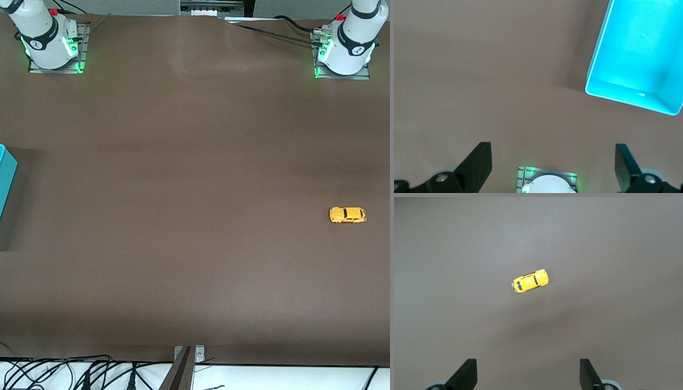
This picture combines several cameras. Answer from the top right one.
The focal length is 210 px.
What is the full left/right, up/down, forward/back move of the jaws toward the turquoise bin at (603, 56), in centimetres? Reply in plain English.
Move 10.8 cm to the right, 5.2 cm up and 41.9 cm forward.

